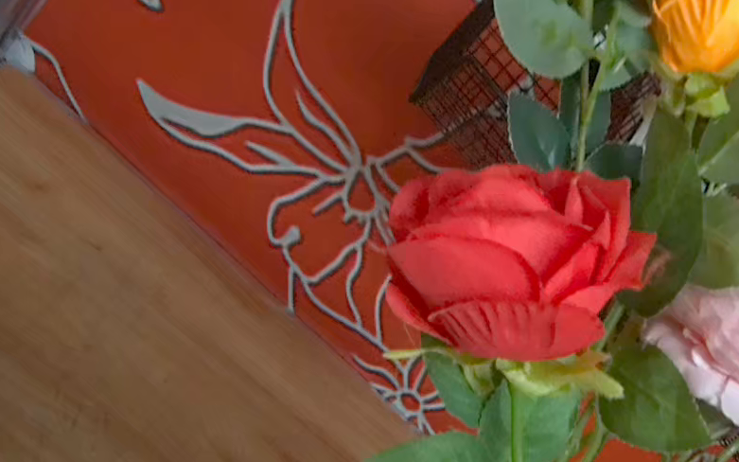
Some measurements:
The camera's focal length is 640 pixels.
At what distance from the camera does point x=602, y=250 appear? Roughly 16.6 centimeters
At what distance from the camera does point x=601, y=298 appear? Roughly 16.7 centimeters
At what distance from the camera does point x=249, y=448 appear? Roughly 52.8 centimeters
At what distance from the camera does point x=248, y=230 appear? Roughly 66.6 centimeters
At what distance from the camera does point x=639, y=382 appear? Roughly 22.2 centimeters
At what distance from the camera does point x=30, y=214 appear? Roughly 53.0 centimeters
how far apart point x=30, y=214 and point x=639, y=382 Roughly 46.6 centimeters
